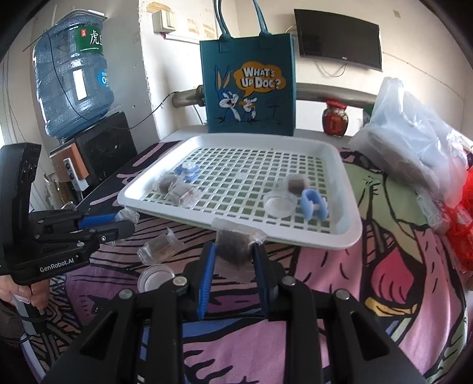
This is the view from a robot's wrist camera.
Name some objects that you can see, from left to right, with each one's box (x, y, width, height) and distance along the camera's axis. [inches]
1. white plastic basket tray: [118, 134, 244, 115]; 11.7 in
2. round clear plastic container: [137, 264, 38, 29]; 6.4 in
3. teal tote bag: [200, 0, 96, 136]; 16.4 in
4. round clear plastic container: [263, 191, 34, 27]; 8.6 in
5. red glass jar: [322, 100, 26, 37]; 16.4 in

